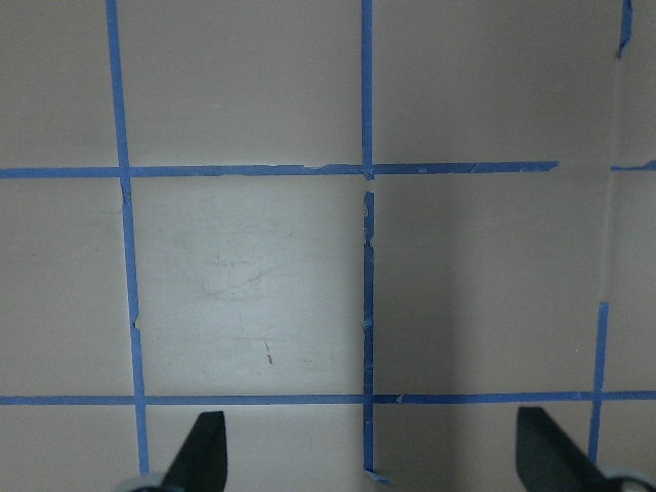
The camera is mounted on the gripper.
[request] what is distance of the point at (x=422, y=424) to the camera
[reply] 50.3 centimeters.
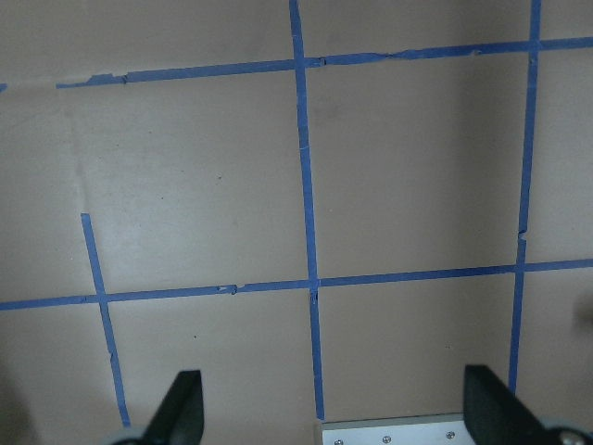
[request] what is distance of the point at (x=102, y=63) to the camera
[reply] 43.4 centimeters.
